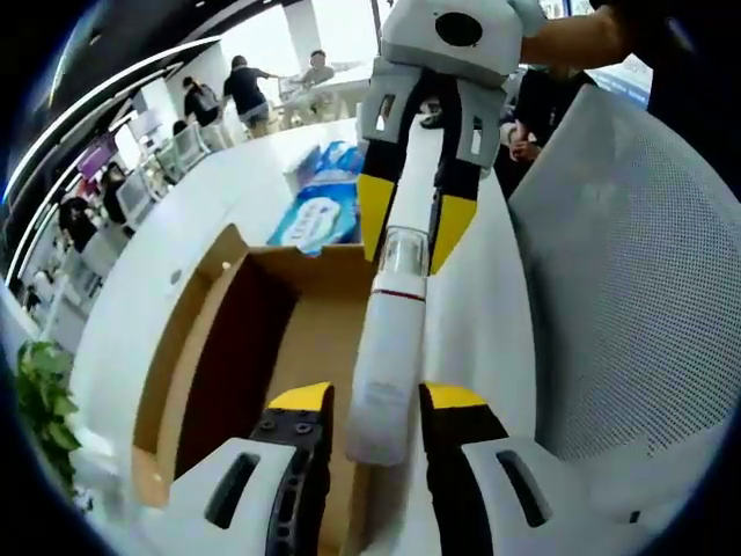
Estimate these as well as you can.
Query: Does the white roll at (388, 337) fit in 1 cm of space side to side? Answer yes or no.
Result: no
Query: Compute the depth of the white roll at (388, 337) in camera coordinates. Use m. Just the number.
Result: 0.106
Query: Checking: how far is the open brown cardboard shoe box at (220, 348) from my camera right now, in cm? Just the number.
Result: 19.0
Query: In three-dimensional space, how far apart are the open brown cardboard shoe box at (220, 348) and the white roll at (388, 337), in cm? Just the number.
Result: 18.1
